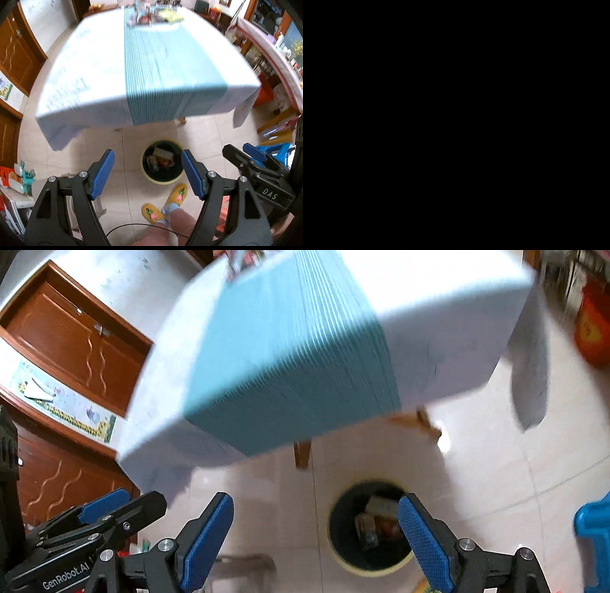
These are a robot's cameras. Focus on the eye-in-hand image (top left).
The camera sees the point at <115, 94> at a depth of 21 centimetres.
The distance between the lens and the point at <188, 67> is 25 centimetres.
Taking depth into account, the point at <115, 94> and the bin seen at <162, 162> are 62 centimetres apart.
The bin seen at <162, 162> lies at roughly 71 centimetres from the camera.
